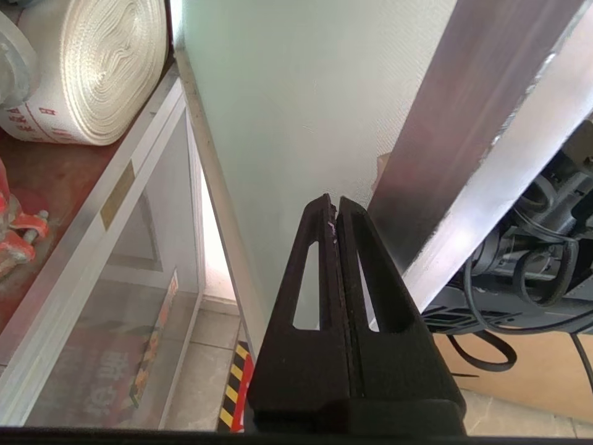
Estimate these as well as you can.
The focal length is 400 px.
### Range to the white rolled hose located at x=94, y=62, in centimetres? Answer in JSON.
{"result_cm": 45.3}

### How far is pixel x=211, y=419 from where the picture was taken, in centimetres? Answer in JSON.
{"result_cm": 125.8}

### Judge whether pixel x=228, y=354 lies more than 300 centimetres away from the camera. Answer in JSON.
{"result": false}

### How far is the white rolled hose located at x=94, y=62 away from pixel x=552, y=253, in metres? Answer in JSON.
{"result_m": 0.490}

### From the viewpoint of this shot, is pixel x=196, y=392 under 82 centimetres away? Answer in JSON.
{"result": false}

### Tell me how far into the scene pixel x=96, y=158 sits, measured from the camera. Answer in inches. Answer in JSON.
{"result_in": 19.5}

